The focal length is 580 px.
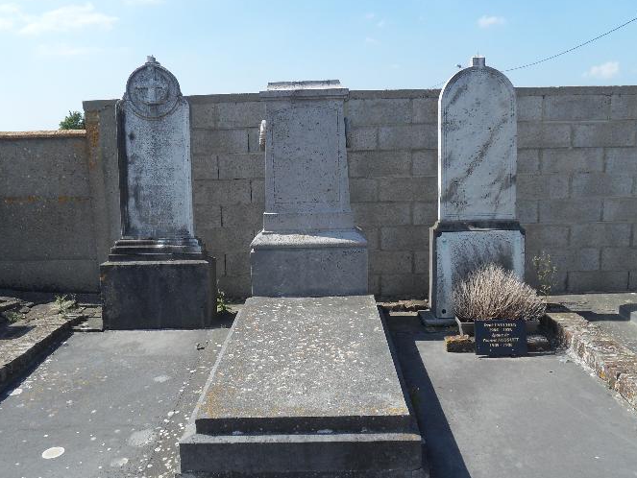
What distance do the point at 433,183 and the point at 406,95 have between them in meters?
1.00

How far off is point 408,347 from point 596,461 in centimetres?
181

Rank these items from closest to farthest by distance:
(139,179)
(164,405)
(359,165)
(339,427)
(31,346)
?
1. (339,427)
2. (164,405)
3. (31,346)
4. (139,179)
5. (359,165)

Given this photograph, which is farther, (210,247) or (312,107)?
(210,247)

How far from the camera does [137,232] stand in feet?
17.4

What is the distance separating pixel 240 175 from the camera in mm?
6361

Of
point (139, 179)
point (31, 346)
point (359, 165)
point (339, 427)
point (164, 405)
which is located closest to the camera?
point (339, 427)

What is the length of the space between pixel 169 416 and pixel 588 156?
202 inches

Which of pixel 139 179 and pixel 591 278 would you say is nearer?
pixel 139 179

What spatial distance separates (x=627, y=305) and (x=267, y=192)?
11.5 feet

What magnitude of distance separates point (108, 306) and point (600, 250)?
524cm

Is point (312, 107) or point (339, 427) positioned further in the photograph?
point (312, 107)

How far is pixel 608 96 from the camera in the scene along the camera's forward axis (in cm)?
617

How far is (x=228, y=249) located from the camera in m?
6.55

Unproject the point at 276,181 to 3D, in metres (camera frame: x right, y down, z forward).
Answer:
(-0.37, -0.50, 5.02)

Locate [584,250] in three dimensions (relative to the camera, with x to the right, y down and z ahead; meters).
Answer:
(3.00, 0.12, 6.49)

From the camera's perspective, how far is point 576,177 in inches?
249

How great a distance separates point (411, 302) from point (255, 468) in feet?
10.9

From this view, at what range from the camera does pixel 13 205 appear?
6587 millimetres

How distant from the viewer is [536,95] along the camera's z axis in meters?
6.14

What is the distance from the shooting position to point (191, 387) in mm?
3907

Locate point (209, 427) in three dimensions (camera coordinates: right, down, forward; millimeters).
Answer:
(-536, 932, 2851)

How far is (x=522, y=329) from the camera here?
4.46 meters
